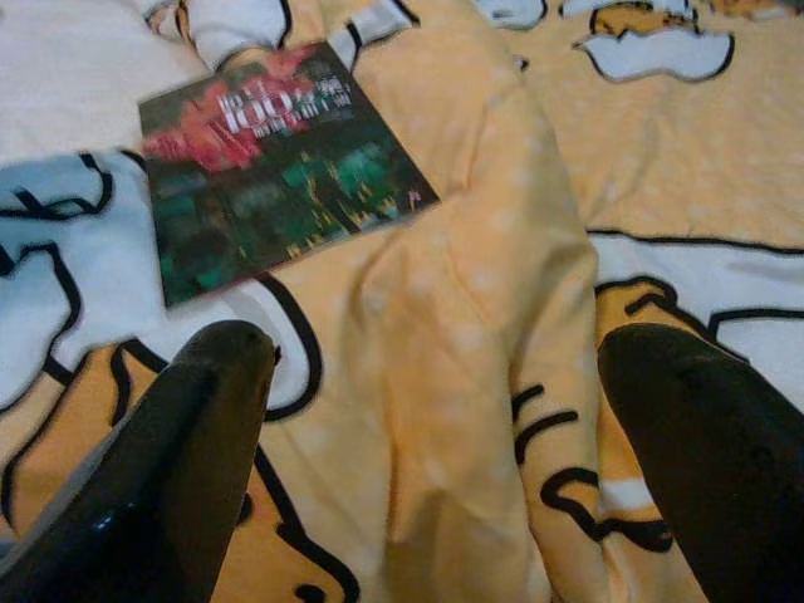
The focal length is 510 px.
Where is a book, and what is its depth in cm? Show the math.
Position in the image: (274, 162)
Endpoints: (152, 206), (381, 118)
Span in pixels = sqrt((381 - 152)**2 + (206 - 118)**2) = 245 px
Actual span ~ 13.5 cm
Depth = focal length * actual span / span in pixels = 510 * 13.5 / 245 = 28.1 cm
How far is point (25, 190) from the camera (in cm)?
25.4
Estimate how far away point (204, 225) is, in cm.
25.8
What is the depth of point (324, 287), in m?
0.216
